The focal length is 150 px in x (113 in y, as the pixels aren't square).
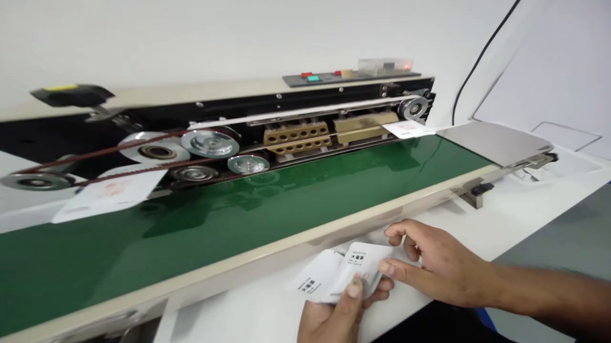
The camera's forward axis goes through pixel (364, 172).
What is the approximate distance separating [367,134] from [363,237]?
24.8 cm

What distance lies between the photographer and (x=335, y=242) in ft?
0.709

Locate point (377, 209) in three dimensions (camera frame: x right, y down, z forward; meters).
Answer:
(0.015, 0.059, 0.181)

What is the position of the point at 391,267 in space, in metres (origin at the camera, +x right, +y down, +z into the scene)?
(0.030, 0.137, 0.164)

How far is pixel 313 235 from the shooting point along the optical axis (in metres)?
0.154

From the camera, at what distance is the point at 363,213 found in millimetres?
177

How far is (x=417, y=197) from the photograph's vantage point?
191 mm

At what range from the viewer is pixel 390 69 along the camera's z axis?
276 mm

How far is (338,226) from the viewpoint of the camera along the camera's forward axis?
0.164 meters

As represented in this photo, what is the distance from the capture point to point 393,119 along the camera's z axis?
26.1 cm

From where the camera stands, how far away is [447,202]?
0.352 m

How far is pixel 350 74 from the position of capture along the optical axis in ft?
0.835

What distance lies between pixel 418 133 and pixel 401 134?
0.99 inches

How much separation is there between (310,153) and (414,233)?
22.2cm

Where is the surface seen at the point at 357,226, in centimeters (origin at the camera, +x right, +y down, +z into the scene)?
(-0.9, 8.3, 17.5)
